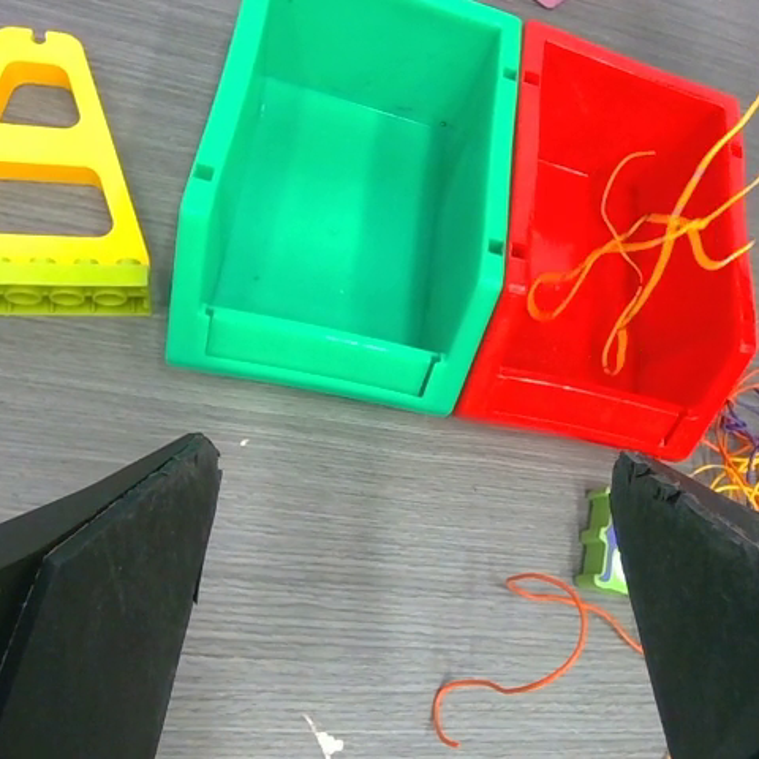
### In 3D, how far are the fingertips from the green bin seen at [340, 236] in meters? A rough figure will do.
0.21 metres

### Quick one: lateral offset from the jaws to the red bin seen at [606, 109] in meters? A rough figure will do.
0.10 metres right

### Along the gripper's forward direction, how far do the fingertips have left to the red bin seen at [606, 109] in meters? A rough figure will do.
0.25 metres

